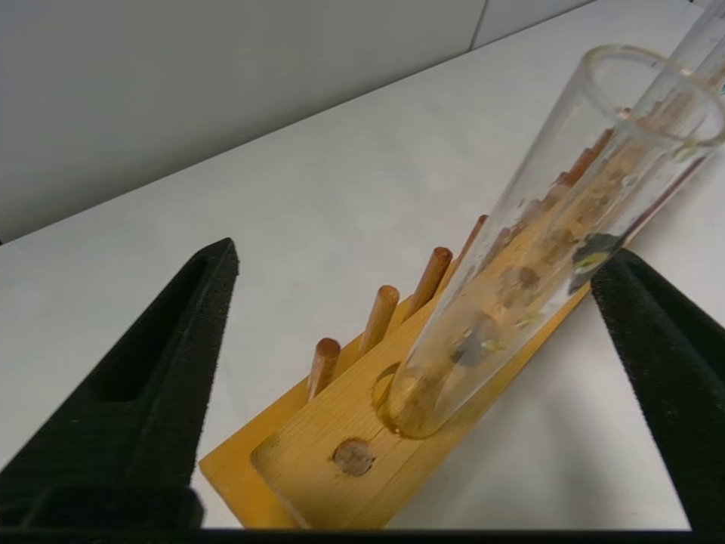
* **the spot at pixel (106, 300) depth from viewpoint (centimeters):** 24
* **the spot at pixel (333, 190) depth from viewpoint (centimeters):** 31
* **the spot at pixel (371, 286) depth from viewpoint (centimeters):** 27
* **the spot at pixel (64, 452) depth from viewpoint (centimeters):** 7
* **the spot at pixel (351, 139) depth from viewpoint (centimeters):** 34
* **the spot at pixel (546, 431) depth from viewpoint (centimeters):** 23
